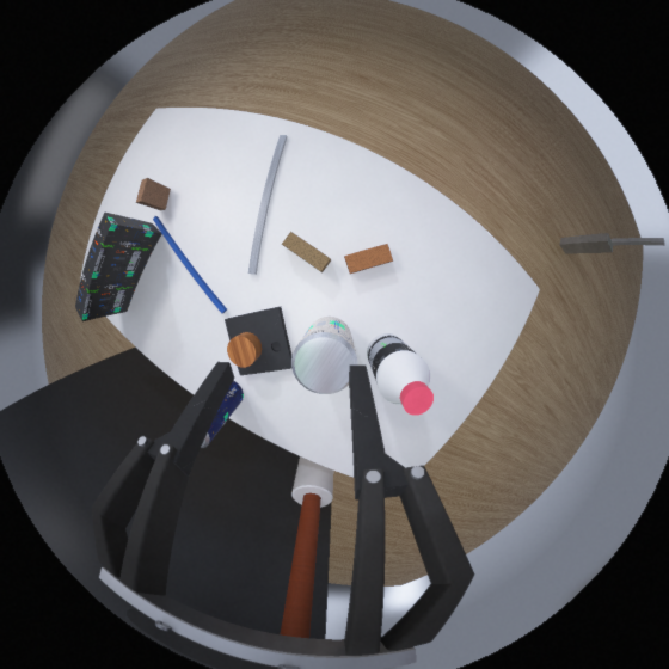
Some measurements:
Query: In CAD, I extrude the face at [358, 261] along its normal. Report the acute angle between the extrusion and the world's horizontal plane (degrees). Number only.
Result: 90
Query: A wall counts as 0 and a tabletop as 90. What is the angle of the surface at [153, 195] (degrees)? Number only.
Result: 0
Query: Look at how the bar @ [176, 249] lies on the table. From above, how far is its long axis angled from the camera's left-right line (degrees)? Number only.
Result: 48
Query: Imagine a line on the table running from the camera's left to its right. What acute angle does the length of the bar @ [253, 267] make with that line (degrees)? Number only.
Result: 81
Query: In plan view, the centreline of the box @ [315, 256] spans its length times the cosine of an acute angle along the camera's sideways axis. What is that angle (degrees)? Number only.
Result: 37
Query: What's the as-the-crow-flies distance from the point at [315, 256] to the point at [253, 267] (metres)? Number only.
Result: 0.098
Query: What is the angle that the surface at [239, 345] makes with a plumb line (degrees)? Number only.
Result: 90
